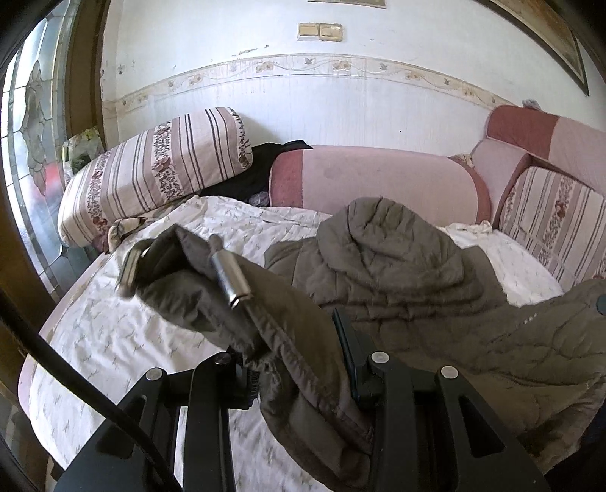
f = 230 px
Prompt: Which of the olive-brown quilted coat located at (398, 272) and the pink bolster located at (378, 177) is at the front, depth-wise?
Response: The olive-brown quilted coat.

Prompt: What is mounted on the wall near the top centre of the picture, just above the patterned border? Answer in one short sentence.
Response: It is a pair of light switches.

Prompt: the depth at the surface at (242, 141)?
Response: Approximately 24.6 inches.

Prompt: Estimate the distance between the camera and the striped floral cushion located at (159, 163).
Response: Approximately 22.2 inches.

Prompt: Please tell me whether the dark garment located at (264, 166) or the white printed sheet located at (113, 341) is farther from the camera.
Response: The dark garment.

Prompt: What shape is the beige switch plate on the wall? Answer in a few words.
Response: Rectangular, wider than tall

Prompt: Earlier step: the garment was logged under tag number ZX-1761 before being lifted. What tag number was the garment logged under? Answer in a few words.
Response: Tag number ZX-1761

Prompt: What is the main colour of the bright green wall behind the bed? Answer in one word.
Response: White

